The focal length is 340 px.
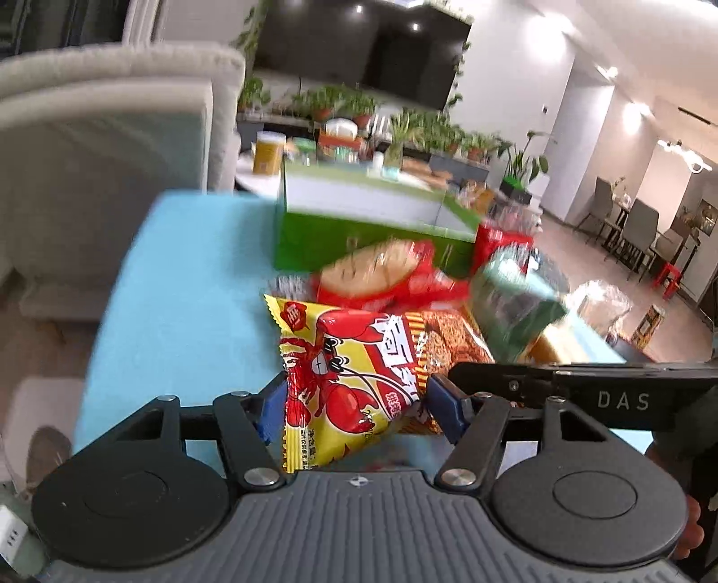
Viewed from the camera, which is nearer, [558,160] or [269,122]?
[269,122]

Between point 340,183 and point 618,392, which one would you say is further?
point 340,183

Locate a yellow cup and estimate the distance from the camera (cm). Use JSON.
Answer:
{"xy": [268, 153], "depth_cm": 85.3}

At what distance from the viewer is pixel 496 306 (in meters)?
0.210

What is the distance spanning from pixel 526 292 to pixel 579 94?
14.949ft

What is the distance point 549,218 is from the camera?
387.1cm

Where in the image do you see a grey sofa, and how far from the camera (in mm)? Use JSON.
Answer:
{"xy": [108, 148], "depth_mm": 342}

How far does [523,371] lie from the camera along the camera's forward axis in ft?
0.411

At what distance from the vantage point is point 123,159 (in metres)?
0.371

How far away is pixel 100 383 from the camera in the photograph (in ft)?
0.558

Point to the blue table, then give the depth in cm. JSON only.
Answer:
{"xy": [189, 278], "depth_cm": 28.5}

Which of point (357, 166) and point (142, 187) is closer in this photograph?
point (142, 187)

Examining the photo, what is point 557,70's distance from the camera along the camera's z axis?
8.056ft

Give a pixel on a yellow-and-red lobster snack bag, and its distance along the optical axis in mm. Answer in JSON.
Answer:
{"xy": [355, 359], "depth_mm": 154}

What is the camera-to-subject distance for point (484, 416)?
0.086 m

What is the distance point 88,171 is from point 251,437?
0.533m

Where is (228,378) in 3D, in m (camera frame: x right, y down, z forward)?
(-0.089, 0.052, 0.212)

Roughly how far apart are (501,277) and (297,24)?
8.316 feet

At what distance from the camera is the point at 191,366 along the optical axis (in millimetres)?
210

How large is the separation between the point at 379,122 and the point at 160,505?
277.9 centimetres

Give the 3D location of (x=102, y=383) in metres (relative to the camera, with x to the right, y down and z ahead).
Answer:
(-0.171, 0.055, 0.170)
